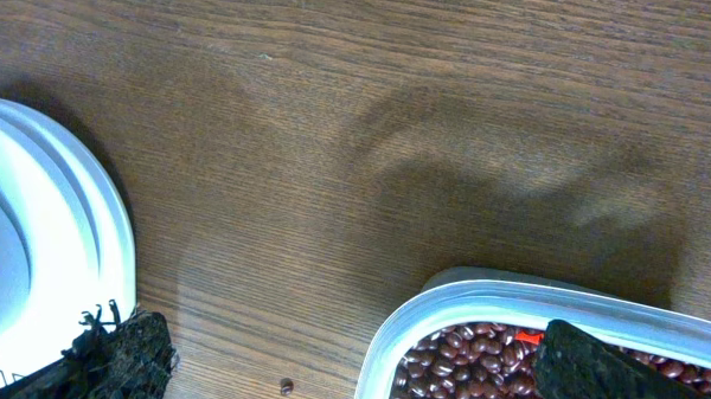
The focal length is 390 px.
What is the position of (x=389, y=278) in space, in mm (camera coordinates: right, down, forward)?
(18, 42, 204)

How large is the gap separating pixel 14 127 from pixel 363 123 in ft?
0.553

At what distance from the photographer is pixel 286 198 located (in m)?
0.204

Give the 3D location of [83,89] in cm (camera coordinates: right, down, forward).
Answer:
(-14.9, -6.0, 21.0)

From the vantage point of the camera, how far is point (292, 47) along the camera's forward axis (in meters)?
0.187

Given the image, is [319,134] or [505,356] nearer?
[505,356]

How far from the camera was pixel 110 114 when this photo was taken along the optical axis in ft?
0.689

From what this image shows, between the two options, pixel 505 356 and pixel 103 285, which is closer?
pixel 505 356

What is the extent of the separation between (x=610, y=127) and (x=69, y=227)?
0.846 ft

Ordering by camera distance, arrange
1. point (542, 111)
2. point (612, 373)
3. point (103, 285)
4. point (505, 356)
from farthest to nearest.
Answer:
point (103, 285), point (542, 111), point (505, 356), point (612, 373)

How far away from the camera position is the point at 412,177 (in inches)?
7.48

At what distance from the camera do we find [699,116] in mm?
164

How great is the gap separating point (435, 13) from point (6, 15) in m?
0.228

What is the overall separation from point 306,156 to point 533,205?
11.4cm

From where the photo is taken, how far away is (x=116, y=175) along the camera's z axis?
0.217 metres

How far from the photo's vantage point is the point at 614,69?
0.166 meters

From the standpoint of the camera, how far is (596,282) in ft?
0.613

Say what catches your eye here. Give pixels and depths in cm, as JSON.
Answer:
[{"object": "beans", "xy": [481, 362], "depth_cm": 15.6}, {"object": "tub", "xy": [481, 294], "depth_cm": 12.5}]
